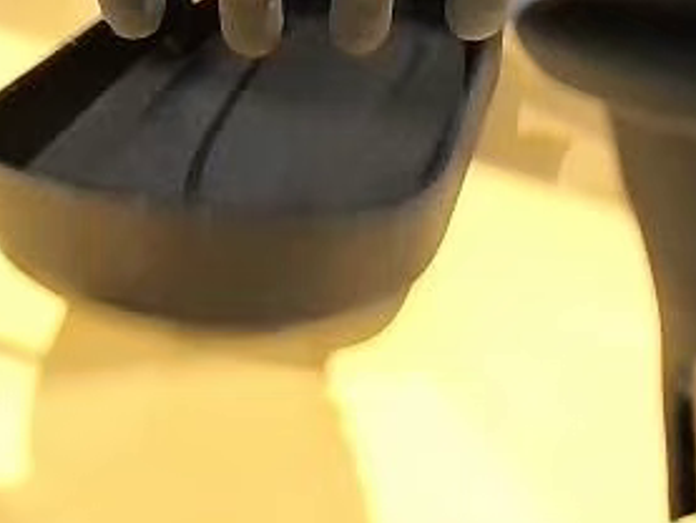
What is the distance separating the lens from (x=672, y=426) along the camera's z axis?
84mm

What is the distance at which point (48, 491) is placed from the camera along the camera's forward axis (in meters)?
0.160

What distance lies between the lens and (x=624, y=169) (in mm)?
72

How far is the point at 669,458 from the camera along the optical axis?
0.283 feet

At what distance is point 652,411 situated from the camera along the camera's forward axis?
215 millimetres

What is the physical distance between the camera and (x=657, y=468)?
0.198 meters
